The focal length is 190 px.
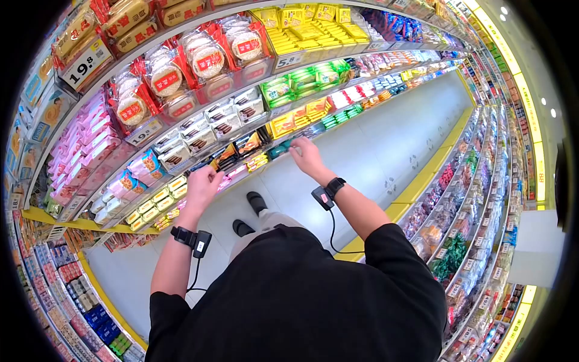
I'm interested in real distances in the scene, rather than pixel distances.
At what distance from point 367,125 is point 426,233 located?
133.4cm

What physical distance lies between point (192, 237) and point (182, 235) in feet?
0.089

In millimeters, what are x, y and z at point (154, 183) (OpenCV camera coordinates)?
(-486, -10, 551)

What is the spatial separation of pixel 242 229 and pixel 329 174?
1.171 metres

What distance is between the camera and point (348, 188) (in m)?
0.498

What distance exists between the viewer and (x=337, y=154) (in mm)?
1811

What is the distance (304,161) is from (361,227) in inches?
9.92

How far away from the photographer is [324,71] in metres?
0.648

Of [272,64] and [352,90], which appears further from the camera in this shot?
[352,90]

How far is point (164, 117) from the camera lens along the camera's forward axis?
14.14 inches

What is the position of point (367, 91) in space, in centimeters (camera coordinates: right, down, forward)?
(56.3, -66.7, 109.7)

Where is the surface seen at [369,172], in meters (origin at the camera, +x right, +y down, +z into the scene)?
(0.932, -0.153, 1.949)

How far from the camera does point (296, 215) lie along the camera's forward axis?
1623 mm

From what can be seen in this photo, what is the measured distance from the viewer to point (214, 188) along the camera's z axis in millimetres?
456

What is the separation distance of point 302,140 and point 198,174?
329 millimetres

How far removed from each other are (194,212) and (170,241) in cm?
9.8

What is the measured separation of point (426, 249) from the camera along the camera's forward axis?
1.141m

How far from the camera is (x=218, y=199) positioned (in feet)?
4.868

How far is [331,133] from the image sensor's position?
1719 millimetres
